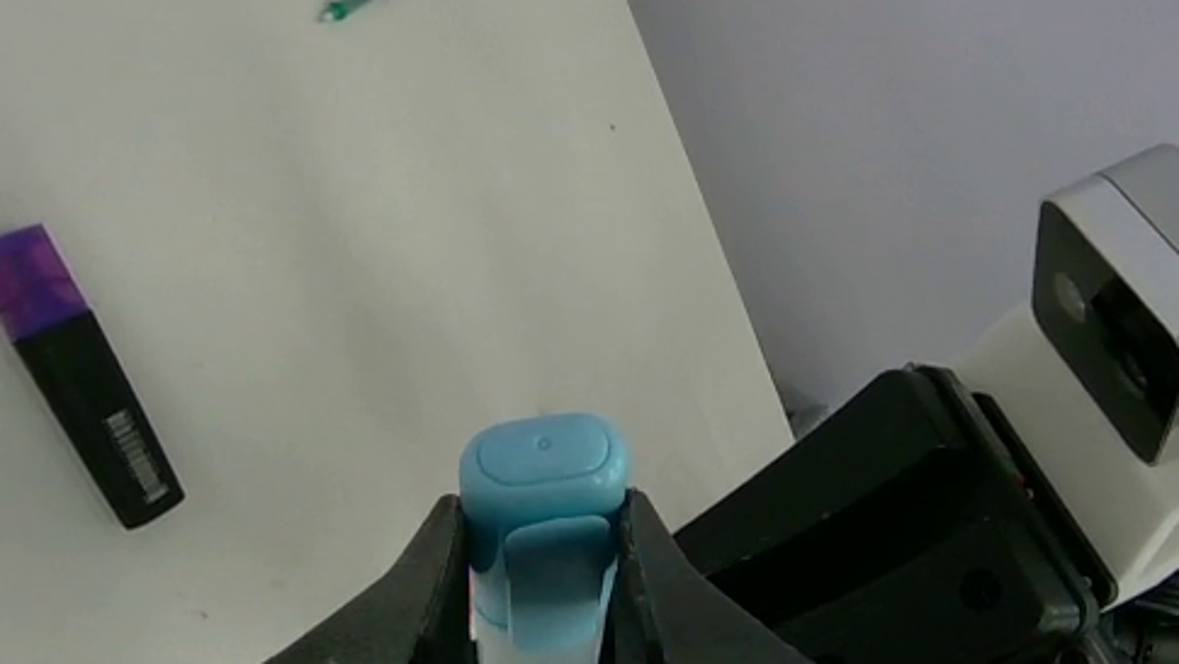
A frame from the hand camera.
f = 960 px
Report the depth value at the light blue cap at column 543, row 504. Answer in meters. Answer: 0.132m
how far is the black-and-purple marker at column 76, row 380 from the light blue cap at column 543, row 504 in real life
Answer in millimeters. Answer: 239mm
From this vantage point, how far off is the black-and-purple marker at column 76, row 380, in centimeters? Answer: 31.2cm
